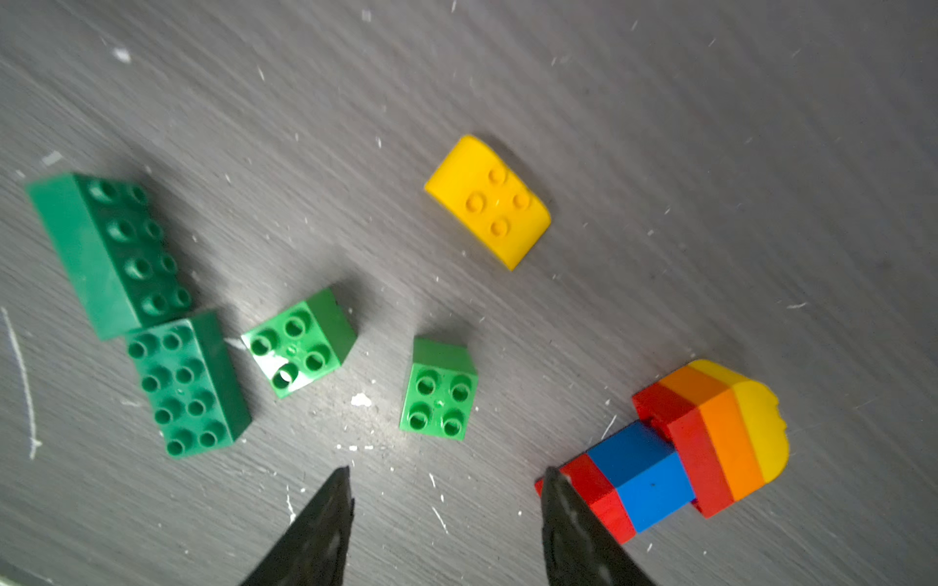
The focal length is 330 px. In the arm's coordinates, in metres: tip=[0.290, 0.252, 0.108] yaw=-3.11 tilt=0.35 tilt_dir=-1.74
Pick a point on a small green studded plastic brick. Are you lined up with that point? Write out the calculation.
Small green studded plastic brick: at (444, 381)
Going straight down, the gripper lands at: (446, 398)
Gap right in the picture ≈ -0.001 m
Gap up in the picture ≈ 0.008 m
Picture right, in the arm's axes = (cos(yaw), sin(yaw)) = (cos(-3.11), sin(-3.11)) = (-1.000, -0.032)
Picture up, in the arm's axes = (-sin(yaw), cos(yaw)) = (0.032, -1.000)
Move = gap right × picture right + gap up × picture up = -0.001 × (-1.000, -0.032) + 0.008 × (0.032, -1.000) = (0.001, -0.008) m
Goal = tip + move = (0.290, 0.252) + (0.001, -0.008) = (0.291, 0.244) m
Distance to move = √(0.001² + (-0.008)²) = 0.008 m
Lined up (within 0.02 m)? 0.008 < 0.02, so yes
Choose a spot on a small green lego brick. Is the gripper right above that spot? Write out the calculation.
Small green lego brick: at (301, 345)
Going straight down, the gripper lands at: (446, 398)
Gap right in the picture ≈ -0.065 m
Gap up in the picture ≈ 0.023 m
Picture right, in the arm's axes = (cos(yaw), sin(yaw)) = (cos(-3.11), sin(-3.11)) = (-1.000, -0.032)
Picture up, in the arm's axes = (-sin(yaw), cos(yaw)) = (0.032, -1.000)
Move = gap right × picture right + gap up × picture up = -0.065 × (-1.000, -0.032) + 0.023 × (0.032, -1.000) = (0.066, -0.021) m
Goal = tip + move = (0.290, 0.252) + (0.066, -0.021) = (0.356, 0.231) m
Distance to move = √(0.066² + (-0.021)²) = 0.069 m
Lined up (within 0.02 m)? 0.069 ≥ 0.02, so no
